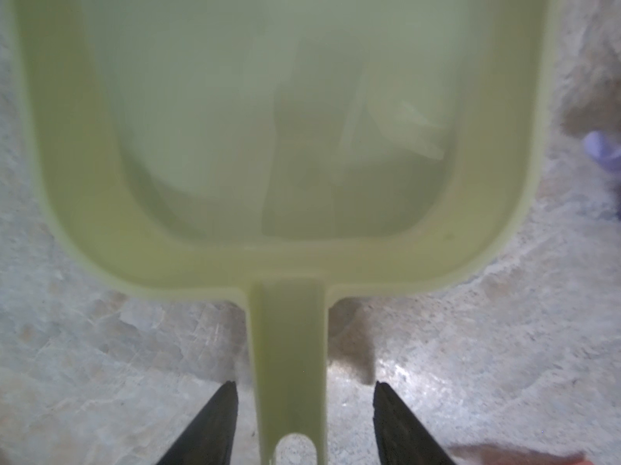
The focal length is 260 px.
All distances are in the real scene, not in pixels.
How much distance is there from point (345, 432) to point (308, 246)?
7.7 centimetres

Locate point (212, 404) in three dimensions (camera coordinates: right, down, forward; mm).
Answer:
(-31, 51, 79)

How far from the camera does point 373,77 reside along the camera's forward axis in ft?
0.262

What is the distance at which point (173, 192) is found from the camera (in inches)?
3.38

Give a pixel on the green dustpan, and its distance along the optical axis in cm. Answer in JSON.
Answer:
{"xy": [276, 141], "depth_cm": 8.3}

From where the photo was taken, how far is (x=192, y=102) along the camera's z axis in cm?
8.1

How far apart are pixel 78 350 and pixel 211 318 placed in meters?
0.055

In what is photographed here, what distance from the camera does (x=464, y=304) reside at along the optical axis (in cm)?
9.4

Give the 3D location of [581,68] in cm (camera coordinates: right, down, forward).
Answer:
(7.9, -4.4, 8.0)

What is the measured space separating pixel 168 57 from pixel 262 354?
0.085 m

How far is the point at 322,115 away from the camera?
0.082 metres

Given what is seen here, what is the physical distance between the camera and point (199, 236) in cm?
8.9

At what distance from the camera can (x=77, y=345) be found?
0.316 feet

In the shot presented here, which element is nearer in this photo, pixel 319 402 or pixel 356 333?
pixel 319 402

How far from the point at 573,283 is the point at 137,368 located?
0.165m

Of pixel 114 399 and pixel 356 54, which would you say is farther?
pixel 114 399

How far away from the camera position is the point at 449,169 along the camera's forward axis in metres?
0.085
